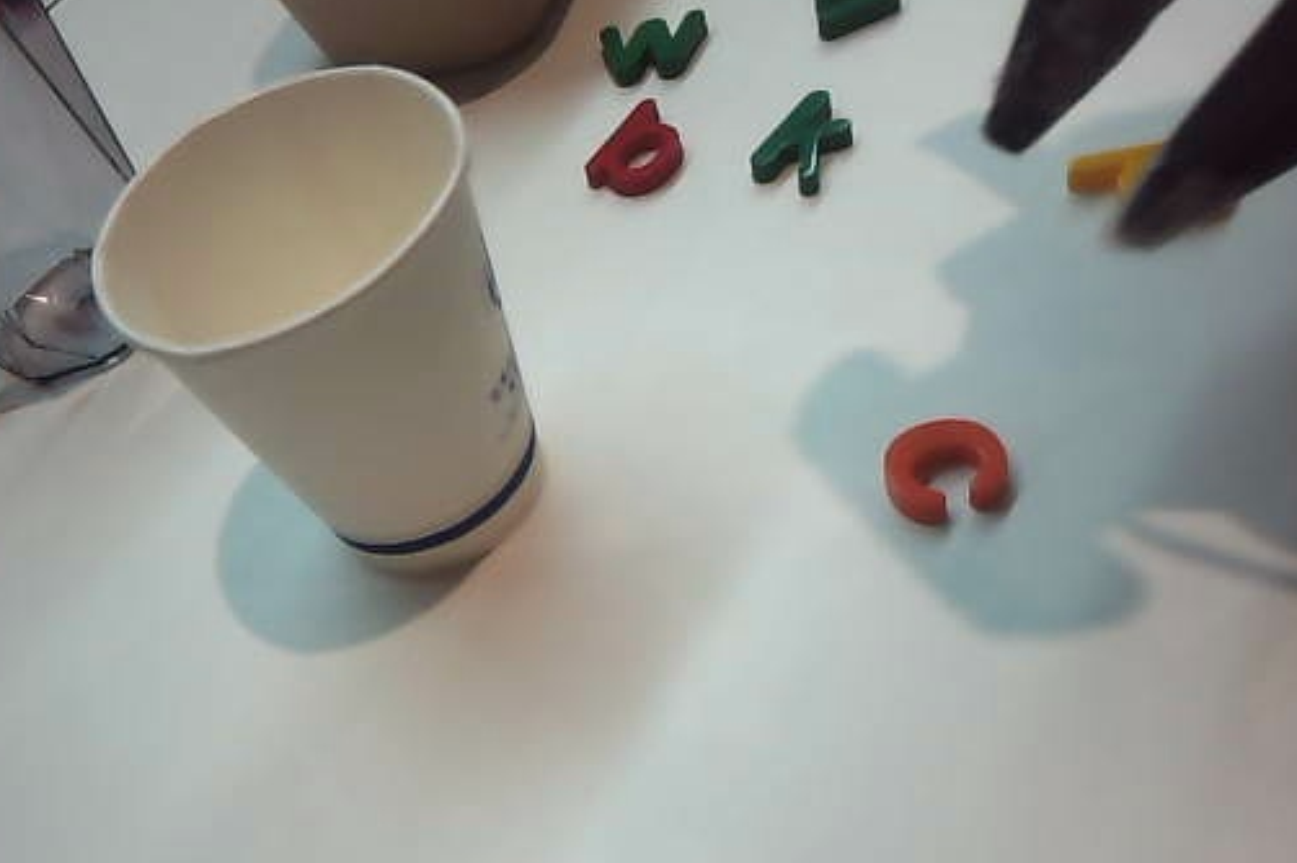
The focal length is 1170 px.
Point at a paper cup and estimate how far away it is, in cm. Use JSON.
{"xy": [293, 259], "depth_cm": 25.5}
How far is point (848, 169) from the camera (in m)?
0.304
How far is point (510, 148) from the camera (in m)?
0.349
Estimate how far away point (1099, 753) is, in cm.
20.2
